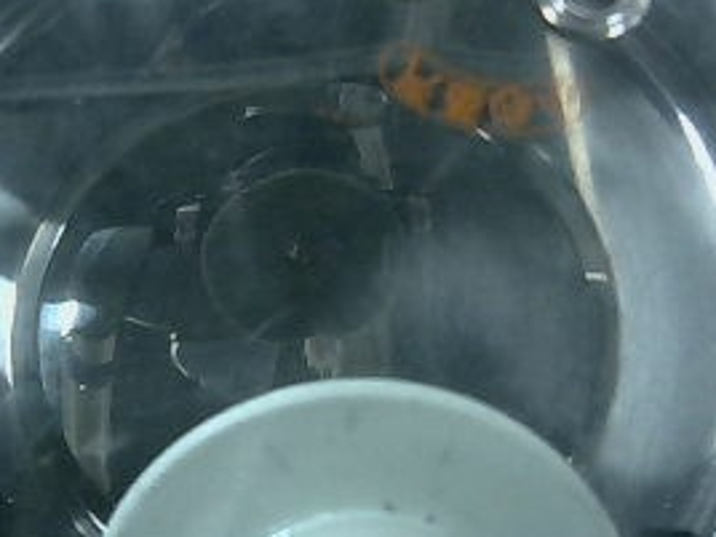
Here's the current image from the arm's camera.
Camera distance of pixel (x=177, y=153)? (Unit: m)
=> About 0.265 m
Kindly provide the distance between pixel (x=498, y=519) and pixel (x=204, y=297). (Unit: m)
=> About 0.145 m
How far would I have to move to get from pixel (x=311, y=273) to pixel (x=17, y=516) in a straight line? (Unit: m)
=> About 0.085 m
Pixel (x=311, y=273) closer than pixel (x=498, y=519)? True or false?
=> False
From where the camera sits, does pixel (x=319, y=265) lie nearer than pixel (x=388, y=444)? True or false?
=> False
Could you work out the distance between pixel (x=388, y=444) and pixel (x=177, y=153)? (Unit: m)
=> About 0.135 m
